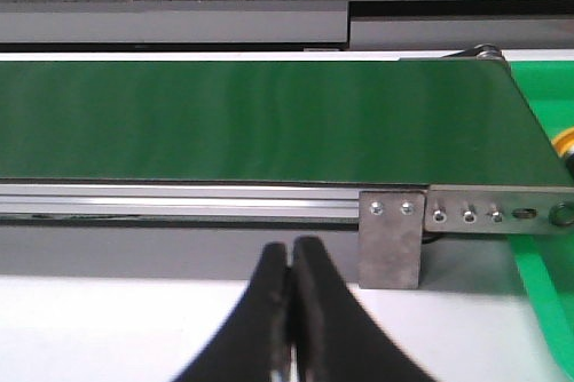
Edge to edge, how wide is the metal bracket?
A) 6 cm B) 2 cm C) 3 cm D) 9 cm
C

Give me the direct distance from the metal bracket near (393, 237) to the green conveyor belt near (223, 121).
A) 24 cm B) 12 cm
B

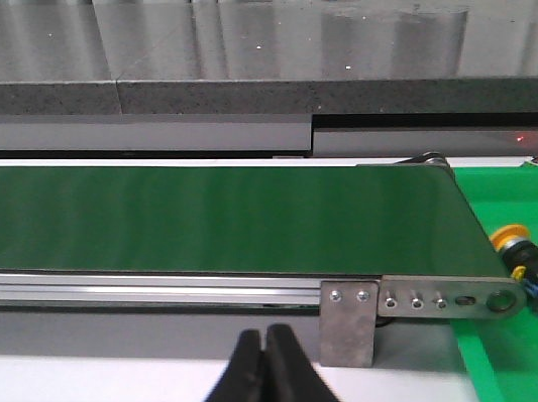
Give me the direct distance from the metal bracket near (350, 322) to the button near (537, 273).
A) 29 cm B) 15 cm
B

